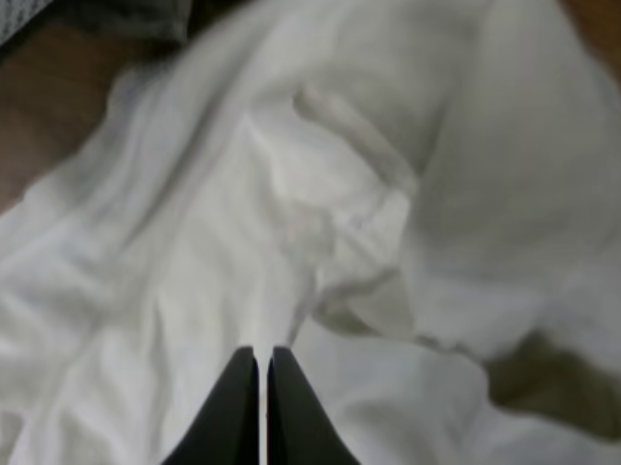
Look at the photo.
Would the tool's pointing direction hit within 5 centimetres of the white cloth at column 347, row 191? yes
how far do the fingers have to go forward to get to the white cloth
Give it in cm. ~6.9 centimetres
